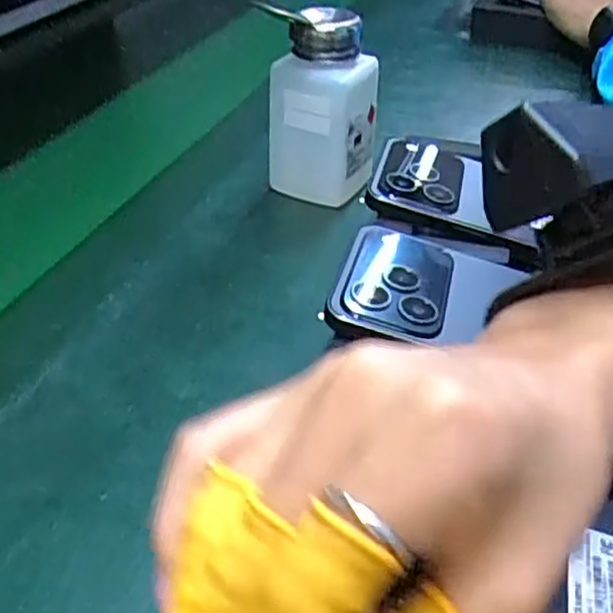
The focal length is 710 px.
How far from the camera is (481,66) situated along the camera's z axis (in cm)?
67.4

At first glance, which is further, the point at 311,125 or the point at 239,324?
the point at 311,125

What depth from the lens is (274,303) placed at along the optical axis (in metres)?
0.365

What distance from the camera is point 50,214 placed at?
805 mm

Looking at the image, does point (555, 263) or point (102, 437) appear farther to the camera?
point (102, 437)

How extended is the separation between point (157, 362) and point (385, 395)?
208 mm

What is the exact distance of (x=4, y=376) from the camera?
0.311m

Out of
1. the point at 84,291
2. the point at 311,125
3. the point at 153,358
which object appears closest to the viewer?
the point at 153,358

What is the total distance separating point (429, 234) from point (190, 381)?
14.0 centimetres

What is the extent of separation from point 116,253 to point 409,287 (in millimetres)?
173

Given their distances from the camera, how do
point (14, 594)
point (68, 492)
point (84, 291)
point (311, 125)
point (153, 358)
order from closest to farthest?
point (14, 594), point (68, 492), point (153, 358), point (84, 291), point (311, 125)

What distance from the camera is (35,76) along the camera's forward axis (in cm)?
79.4

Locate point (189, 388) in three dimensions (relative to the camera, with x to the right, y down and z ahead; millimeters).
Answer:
(-51, 36, 315)

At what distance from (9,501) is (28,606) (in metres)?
0.048

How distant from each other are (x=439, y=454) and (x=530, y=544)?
0.125 feet

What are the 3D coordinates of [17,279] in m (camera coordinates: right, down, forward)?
(-0.326, -0.030, 0.819)

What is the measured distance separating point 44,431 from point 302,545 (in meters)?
0.198

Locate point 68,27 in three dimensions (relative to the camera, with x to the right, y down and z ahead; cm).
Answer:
(-25.9, -30.4, 79.9)

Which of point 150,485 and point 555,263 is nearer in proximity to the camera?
point 555,263

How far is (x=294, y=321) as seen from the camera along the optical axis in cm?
35.5

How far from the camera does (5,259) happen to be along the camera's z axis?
31.99 inches

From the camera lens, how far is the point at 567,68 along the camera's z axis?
2.149ft

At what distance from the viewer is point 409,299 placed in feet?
0.975
